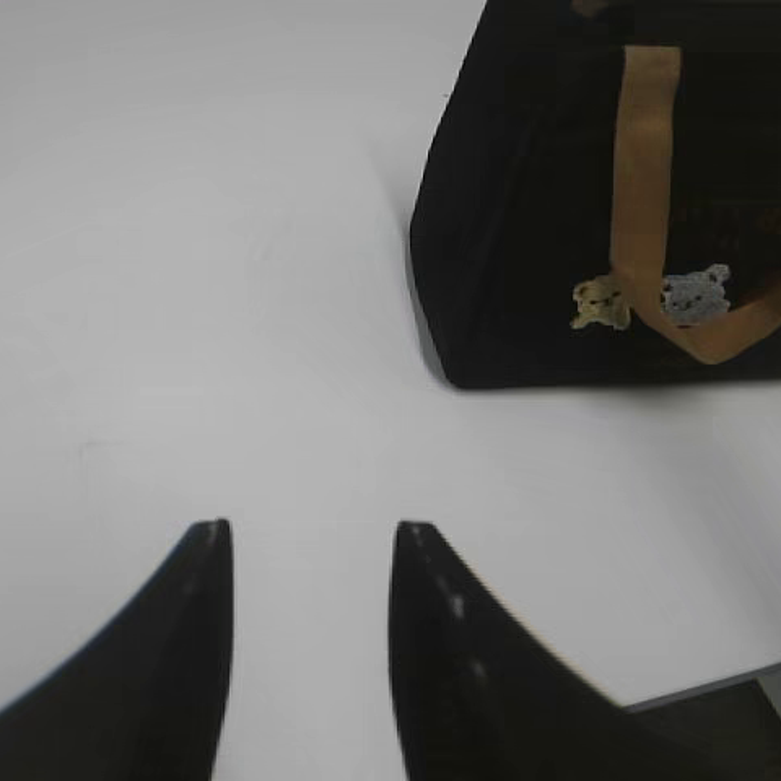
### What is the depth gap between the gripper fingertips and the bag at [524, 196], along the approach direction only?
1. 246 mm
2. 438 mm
1

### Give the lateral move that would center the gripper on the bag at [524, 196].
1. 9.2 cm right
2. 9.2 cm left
1

